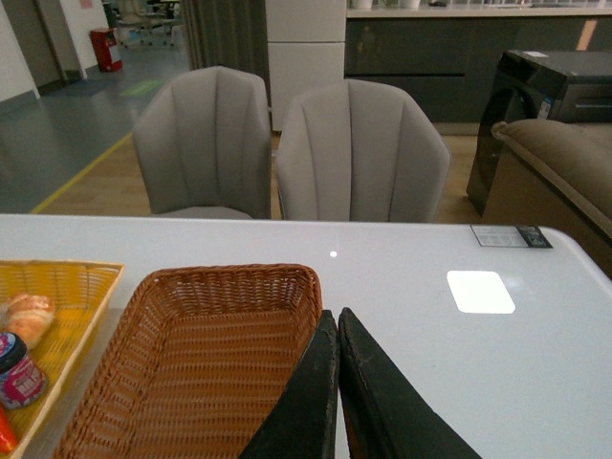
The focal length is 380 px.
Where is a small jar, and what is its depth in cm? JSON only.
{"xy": [22, 378], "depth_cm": 42.3}
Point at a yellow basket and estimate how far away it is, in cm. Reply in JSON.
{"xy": [79, 286], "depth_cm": 57.1}
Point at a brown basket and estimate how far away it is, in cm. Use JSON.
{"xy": [208, 341], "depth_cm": 50.6}
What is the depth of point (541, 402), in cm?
46.2
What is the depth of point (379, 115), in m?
1.008
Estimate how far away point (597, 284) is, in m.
0.642
